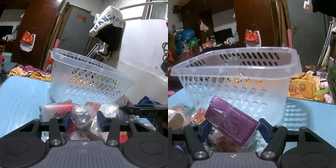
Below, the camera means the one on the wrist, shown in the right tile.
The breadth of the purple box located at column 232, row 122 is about 31mm.
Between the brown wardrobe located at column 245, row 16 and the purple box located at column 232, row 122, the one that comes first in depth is the purple box.
